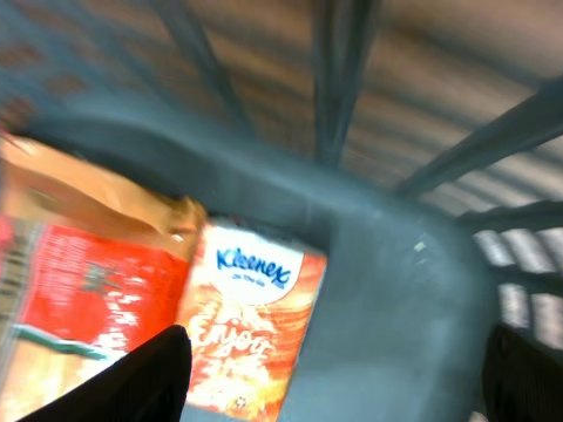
[request] How far left or right should I steer the arm to line up with the packet at (255, 279)? [mm]
[reply] left by 32
[request] How far ahead of the fingertips is the packet at (255, 279), measured along the gripper's pointing direction? [mm] Leave out the unit.
[reply] 62
